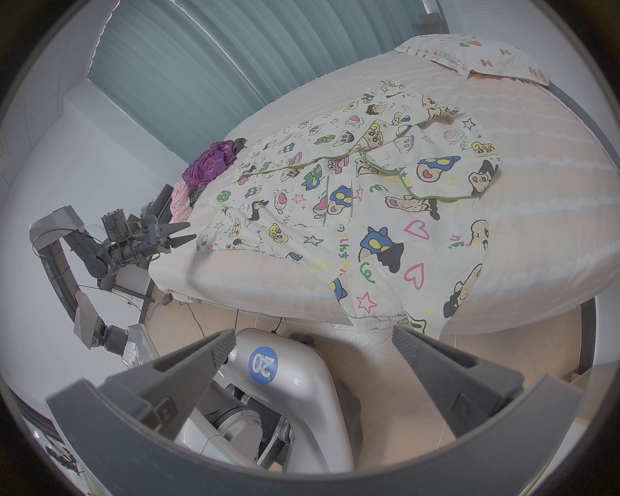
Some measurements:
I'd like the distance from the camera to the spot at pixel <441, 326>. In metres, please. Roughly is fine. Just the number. 0.13
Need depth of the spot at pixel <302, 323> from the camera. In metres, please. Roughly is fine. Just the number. 0.62
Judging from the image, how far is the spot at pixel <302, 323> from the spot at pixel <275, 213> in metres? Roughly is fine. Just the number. 0.49
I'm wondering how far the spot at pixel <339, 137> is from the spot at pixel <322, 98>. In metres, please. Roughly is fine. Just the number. 0.43
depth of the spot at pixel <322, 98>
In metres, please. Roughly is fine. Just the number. 0.52
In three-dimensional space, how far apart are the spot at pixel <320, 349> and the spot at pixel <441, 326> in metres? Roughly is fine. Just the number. 0.50
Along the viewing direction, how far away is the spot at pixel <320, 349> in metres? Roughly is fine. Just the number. 0.53
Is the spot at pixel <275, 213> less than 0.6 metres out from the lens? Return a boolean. true
